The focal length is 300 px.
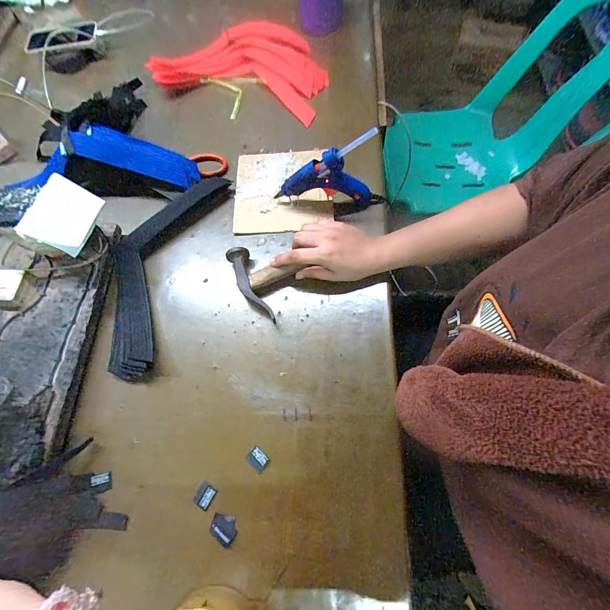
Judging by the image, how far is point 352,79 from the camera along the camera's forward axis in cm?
82.8

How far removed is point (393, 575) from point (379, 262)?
0.34 meters

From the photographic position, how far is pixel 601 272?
8.07 inches

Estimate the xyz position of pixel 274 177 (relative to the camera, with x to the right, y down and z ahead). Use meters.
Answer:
(-0.050, -0.212, 0.500)

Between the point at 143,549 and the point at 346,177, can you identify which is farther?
the point at 346,177

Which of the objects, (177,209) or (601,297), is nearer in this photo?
(601,297)

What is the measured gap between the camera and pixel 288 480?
13.67 inches

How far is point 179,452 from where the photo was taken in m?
0.36

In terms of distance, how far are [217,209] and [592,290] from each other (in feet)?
1.52

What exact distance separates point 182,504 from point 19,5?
3.577 feet

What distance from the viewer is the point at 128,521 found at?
341mm

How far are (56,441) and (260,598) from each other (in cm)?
28.4

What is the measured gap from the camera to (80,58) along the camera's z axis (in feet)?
2.01

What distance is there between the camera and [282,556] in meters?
0.32

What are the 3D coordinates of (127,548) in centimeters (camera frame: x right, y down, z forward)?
(-19.5, 26.8, 33.2)

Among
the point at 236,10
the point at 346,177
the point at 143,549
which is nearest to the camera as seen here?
the point at 143,549

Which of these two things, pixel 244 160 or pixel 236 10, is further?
pixel 236 10

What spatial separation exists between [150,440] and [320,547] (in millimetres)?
227

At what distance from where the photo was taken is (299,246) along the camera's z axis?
1.313ft

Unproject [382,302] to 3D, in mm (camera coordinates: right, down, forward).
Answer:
(107, -4, 416)

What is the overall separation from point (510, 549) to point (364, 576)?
0.18 m

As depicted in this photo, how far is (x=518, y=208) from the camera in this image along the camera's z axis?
360mm

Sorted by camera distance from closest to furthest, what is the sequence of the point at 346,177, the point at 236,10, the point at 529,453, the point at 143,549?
1. the point at 529,453
2. the point at 143,549
3. the point at 346,177
4. the point at 236,10
